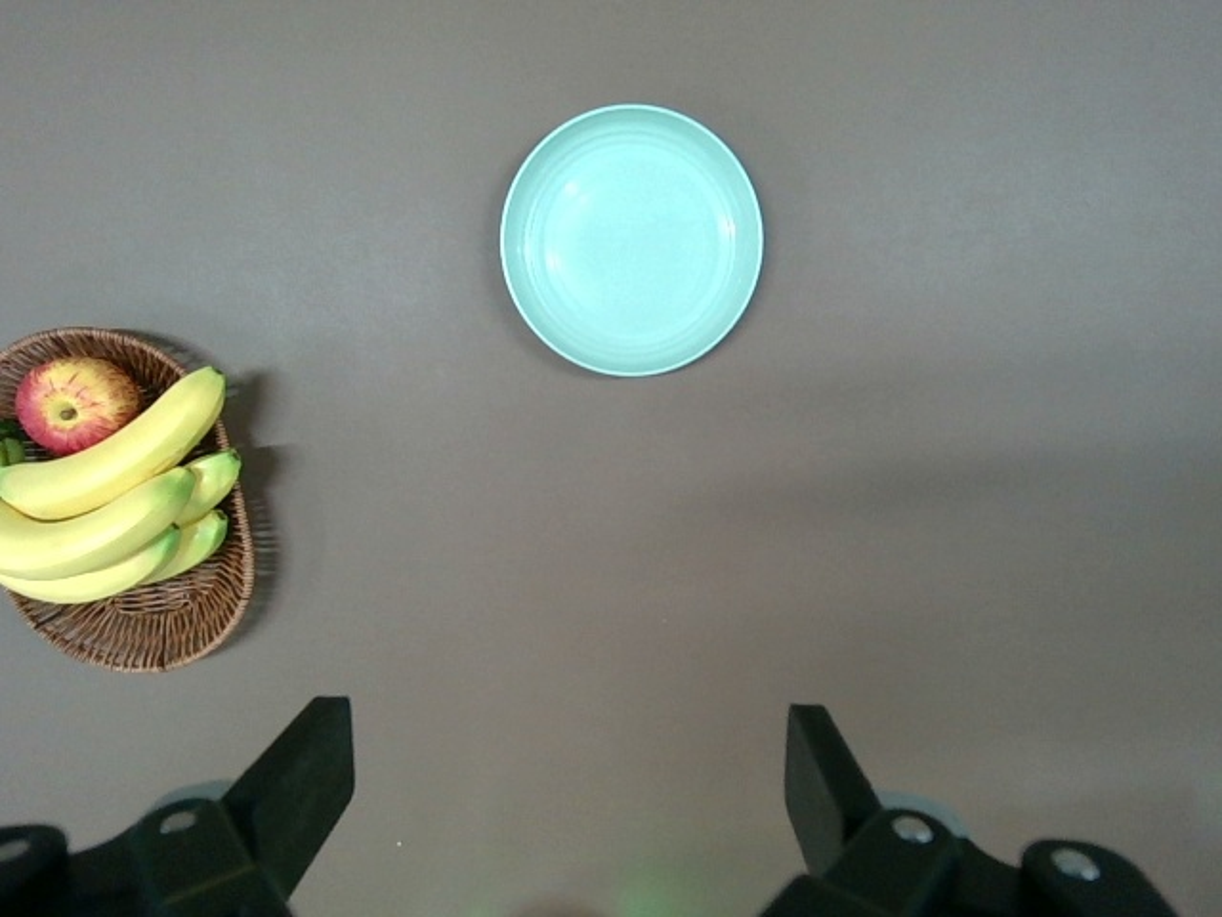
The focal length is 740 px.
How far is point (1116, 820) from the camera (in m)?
0.693
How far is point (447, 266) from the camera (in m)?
0.580
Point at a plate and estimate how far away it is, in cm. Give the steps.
Pixel: (631, 220)
Edge pixels: (632, 106), (632, 375)
Size in pixels = 375 - 106 = 269 px
Real size ≈ 19.8 cm
Distance = focal length * real size / size in pixels = 740 * 19.8 / 269 = 54.5 cm
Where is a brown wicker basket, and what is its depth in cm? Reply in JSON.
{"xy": [155, 629], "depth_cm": 61.8}
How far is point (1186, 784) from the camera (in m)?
0.690
